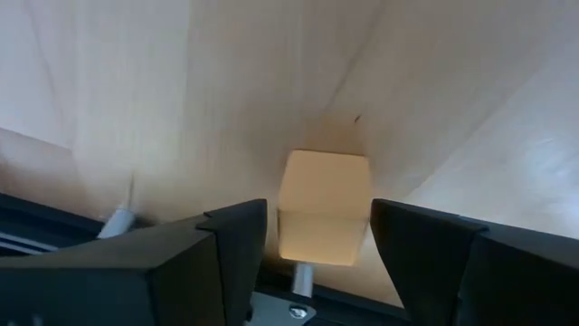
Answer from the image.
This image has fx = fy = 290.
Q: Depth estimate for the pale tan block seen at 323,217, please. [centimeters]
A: Its depth is about 9.4 cm.
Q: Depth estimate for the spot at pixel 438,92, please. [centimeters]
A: Its depth is about 8.9 cm.
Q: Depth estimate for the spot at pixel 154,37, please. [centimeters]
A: Its depth is about 8.8 cm.
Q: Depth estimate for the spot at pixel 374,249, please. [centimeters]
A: Its depth is about 15.2 cm.
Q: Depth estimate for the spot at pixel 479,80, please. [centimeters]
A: Its depth is about 8.4 cm.
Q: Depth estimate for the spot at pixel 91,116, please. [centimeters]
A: Its depth is about 11.7 cm.
